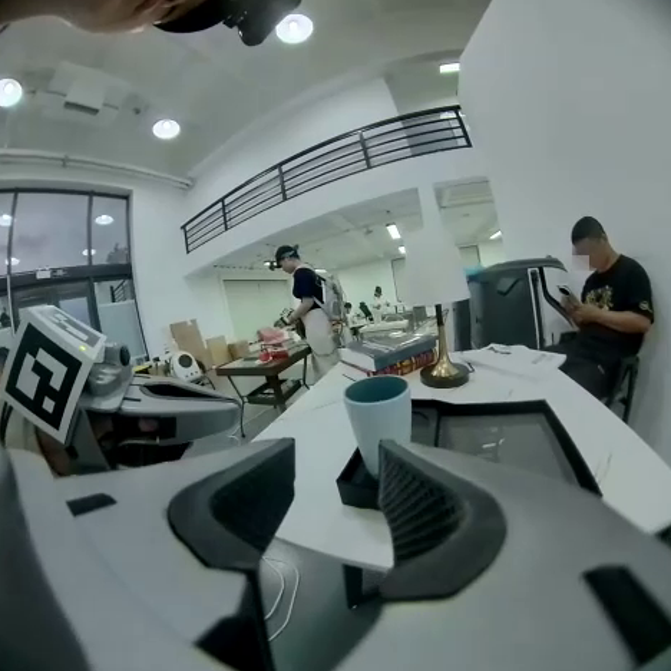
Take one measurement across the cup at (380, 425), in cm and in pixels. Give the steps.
Physical span ≈ 6.4 cm
Edges: (355, 433), (410, 417)
Span in the image = √((410 - 355)² + (433 - 417)²) = 57 px
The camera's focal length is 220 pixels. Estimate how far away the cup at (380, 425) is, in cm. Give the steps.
Depth = focal length · physical span / span in the image = 220 · 6.4 / 57 = 24.7 cm
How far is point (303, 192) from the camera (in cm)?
306.0
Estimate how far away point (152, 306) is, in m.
3.935
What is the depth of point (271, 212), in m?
3.354
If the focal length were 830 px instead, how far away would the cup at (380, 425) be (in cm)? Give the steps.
Depth = focal length · physical span / span in the image = 830 · 6.4 / 57 = 93.2 cm
